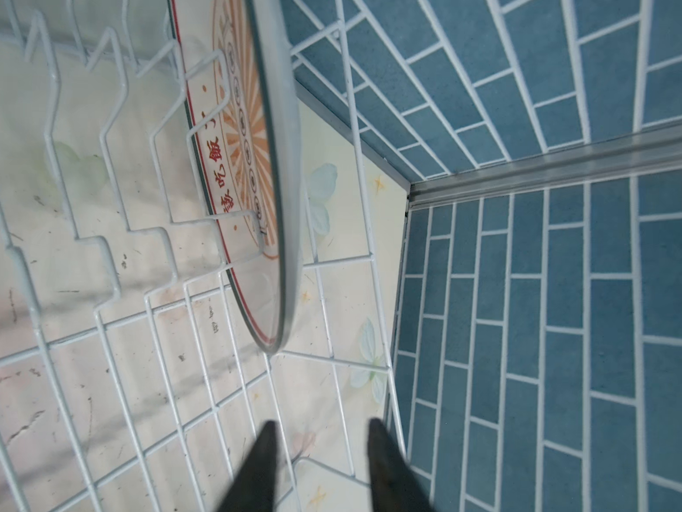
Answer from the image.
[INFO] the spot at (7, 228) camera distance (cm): 14.7
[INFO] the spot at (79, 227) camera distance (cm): 17.1
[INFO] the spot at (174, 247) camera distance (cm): 21.2
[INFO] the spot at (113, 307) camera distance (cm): 18.2
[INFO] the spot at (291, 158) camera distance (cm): 6.6
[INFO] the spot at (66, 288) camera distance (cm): 16.5
